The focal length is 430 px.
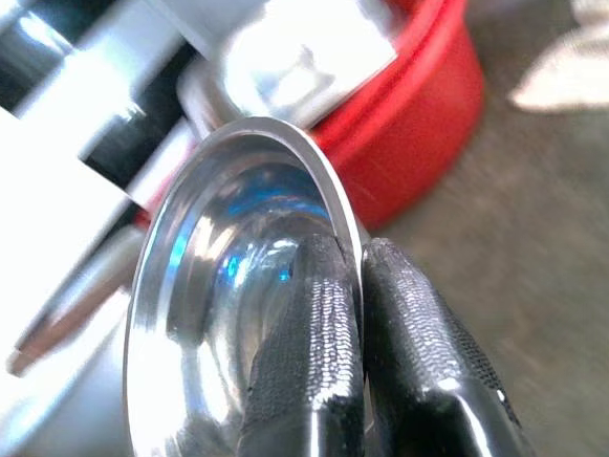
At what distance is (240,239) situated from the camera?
0.176 meters

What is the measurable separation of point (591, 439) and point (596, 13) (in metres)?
0.307

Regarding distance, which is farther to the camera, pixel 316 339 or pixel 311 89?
pixel 311 89

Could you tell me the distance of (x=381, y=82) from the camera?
0.258m

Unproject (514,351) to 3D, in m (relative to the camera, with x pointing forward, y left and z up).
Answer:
(0.210, -0.104, -0.061)

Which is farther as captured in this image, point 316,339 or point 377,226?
point 377,226

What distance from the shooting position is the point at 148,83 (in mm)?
737

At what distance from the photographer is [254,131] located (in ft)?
0.445

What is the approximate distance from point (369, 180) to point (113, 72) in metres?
0.603

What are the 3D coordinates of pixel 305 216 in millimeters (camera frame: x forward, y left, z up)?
(155, -1, 4)

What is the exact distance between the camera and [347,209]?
9.4 centimetres

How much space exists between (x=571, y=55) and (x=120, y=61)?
67.3 centimetres

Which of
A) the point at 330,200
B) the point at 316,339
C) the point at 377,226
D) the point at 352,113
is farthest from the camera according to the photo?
the point at 377,226

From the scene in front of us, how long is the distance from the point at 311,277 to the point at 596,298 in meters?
0.184

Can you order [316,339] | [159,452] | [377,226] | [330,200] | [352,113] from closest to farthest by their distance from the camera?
1. [316,339]
2. [330,200]
3. [159,452]
4. [352,113]
5. [377,226]

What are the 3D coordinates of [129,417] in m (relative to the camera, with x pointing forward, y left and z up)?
(0.164, 0.066, -0.071)

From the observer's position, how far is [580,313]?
19.8cm

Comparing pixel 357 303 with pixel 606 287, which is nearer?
pixel 357 303

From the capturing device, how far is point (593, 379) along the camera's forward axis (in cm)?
17.8

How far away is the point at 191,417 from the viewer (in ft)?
0.545

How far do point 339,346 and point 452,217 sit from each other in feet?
0.862

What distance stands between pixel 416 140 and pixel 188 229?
17.0cm

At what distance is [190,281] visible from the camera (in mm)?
182
